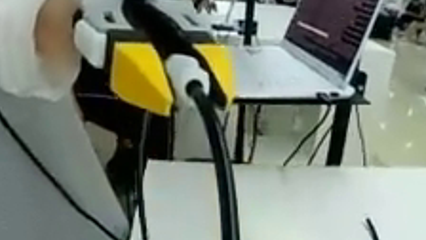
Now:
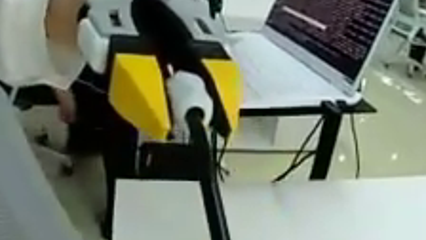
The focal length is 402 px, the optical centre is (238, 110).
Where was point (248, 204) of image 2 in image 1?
[257, 188]
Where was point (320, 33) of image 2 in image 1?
[323, 40]
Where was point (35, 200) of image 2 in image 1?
[77, 151]
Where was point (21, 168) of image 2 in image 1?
[69, 126]
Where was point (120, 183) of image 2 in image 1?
[150, 164]
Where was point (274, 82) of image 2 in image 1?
[283, 82]
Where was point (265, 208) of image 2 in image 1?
[274, 193]
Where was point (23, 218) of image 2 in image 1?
[67, 160]
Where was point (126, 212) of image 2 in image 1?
[153, 184]
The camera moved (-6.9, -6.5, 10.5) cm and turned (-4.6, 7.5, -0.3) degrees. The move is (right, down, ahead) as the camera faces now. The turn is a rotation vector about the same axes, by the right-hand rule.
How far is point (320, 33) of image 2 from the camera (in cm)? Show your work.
In image 1: (323, 40)
Lens distortion: small
Without the rotation = (323, 40) rotated by (4.6, -7.5, 0.3) degrees = (271, 8)
Disparity in x = 271 - 320 = -49 px
Pixels from centre = 271 - 238 = 33 px
Depth = (focal length * move right - pixels from centre * move ahead) / disparity = (402 * (-6.9) - 33 * 10.5) / (-49) = (-2773.8 - 346.5) / (-49) = -3120.3 / (-49) = 63.7 cm
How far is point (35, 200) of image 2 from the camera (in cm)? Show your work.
In image 1: (77, 151)
Lens distortion: too large to triangulate
Depth ~ 30.5 cm
